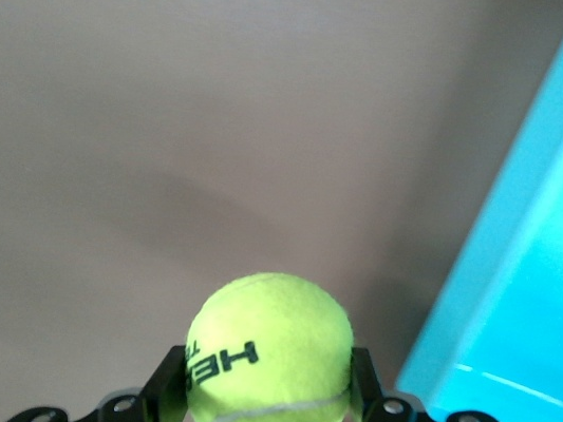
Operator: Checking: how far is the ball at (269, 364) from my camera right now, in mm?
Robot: 125 millimeters.
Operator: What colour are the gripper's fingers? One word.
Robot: Black
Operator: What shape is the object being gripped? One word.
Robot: Round
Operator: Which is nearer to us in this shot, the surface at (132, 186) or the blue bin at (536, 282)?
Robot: The blue bin at (536, 282).
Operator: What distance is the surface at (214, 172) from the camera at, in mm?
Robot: 308 millimeters.
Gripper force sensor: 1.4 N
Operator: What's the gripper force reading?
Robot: 1.4 N
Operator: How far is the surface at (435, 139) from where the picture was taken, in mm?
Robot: 268 millimeters.
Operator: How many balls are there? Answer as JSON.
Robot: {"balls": 1}
